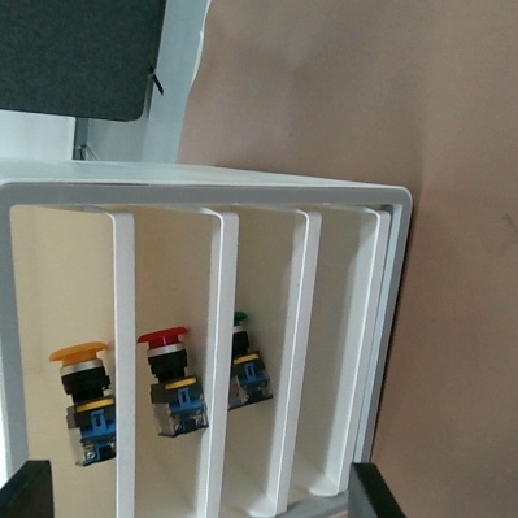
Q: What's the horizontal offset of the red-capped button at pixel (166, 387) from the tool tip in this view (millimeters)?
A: 37 to the left
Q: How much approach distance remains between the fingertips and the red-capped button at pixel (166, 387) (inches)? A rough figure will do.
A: 8
